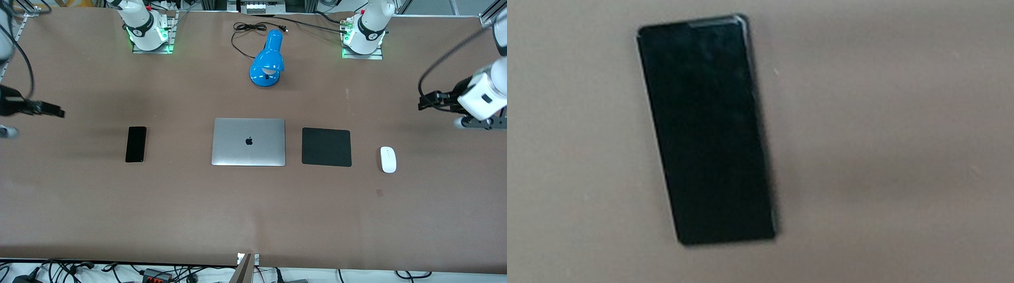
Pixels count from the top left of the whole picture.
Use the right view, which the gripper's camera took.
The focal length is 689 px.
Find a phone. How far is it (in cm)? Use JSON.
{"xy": [708, 131], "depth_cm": 46.4}
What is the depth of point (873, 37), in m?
0.446
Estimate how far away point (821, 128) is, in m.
0.467
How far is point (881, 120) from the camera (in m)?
0.464
